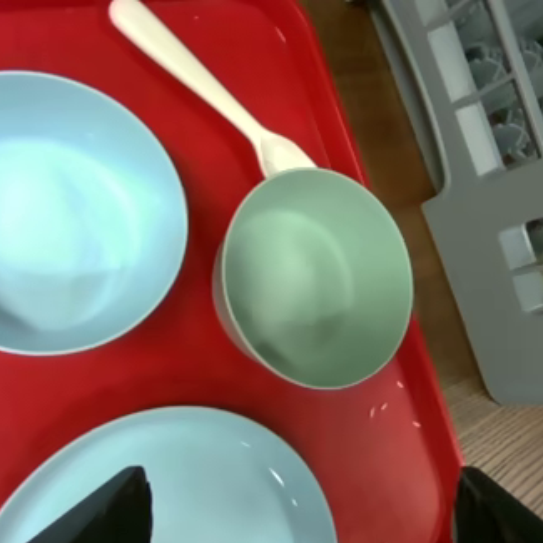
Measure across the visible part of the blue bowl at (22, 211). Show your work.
Physical span ≈ 11.8 cm
Edges: (26, 72), (26, 353)
Span in pixels = 353 − 72 = 281 px
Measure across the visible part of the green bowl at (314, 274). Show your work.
Physical span ≈ 11.7 cm
Edges: (272, 370), (363, 187)
Span in pixels = √((363 − 272)² + (370 − 187)²) = 204 px
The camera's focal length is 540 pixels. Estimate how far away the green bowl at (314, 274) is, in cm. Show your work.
Depth = focal length × physical span / span in pixels = 540 × 11.7 / 204 = 31.0 cm
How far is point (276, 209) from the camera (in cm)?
32.2
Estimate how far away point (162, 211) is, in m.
0.263
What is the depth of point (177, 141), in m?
0.305
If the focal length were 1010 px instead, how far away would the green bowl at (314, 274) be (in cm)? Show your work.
Depth = focal length × physical span / span in pixels = 1010 × 11.7 / 204 = 57.9 cm
